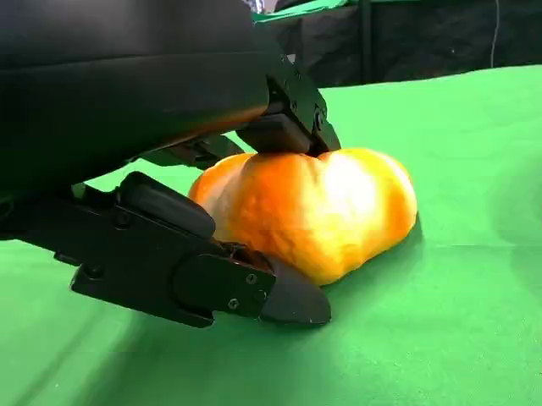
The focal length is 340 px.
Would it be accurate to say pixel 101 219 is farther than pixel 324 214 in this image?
No

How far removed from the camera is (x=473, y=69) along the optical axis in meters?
0.665

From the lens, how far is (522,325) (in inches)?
4.13

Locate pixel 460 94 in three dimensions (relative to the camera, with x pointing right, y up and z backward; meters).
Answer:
(0.182, 0.109, -0.326)

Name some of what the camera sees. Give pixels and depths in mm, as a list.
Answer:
- bread [330, 211]: 114 mm

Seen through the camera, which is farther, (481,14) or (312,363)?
(481,14)

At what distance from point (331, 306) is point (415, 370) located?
3.6 centimetres

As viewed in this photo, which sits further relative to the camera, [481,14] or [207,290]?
[481,14]

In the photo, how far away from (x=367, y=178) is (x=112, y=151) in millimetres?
94

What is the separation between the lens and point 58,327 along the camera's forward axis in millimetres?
145

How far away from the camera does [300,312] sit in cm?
10.4

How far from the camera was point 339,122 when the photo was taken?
326 mm

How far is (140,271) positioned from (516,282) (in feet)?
0.417

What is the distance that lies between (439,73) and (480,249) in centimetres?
67.2

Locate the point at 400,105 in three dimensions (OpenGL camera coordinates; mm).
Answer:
(125, 100, -334)

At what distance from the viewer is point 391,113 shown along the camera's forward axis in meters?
0.318

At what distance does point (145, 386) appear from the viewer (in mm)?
112

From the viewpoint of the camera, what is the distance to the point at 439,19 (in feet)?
2.089
